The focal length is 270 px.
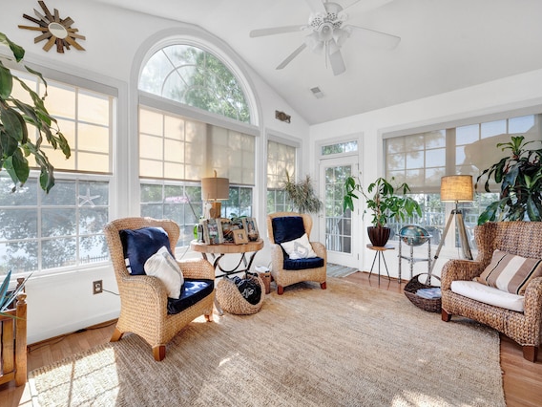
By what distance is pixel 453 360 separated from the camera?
1988mm

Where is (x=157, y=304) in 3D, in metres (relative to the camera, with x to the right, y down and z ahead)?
(-0.81, 0.72, 1.97)

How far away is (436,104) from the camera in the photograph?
12.3 feet

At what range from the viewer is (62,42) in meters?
2.38

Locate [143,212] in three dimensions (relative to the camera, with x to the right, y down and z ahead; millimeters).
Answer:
(-1386, 98, 2991)

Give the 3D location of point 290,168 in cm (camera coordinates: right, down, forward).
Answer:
(35, -62, 484)

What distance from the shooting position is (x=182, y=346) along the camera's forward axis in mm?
2151

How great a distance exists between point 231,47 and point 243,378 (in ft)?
12.6

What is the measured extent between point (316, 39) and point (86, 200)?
2.65 metres

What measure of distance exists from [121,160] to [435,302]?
3.42m

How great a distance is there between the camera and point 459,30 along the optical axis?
9.29 feet

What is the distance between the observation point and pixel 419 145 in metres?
3.95

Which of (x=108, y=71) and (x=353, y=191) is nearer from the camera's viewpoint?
(x=108, y=71)

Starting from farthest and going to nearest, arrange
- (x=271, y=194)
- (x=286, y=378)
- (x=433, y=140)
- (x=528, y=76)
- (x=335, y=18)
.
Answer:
1. (x=271, y=194)
2. (x=433, y=140)
3. (x=528, y=76)
4. (x=335, y=18)
5. (x=286, y=378)

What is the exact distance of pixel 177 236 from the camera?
8.75 feet

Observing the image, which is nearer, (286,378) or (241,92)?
(286,378)

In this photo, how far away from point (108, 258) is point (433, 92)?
14.6ft

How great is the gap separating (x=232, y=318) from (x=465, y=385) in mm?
1843

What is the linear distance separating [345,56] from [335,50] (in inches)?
39.6

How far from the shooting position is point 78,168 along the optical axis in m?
2.52

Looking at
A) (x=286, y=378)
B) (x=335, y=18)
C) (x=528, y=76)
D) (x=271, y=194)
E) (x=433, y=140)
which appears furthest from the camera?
(x=271, y=194)

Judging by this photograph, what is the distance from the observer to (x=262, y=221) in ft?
13.8
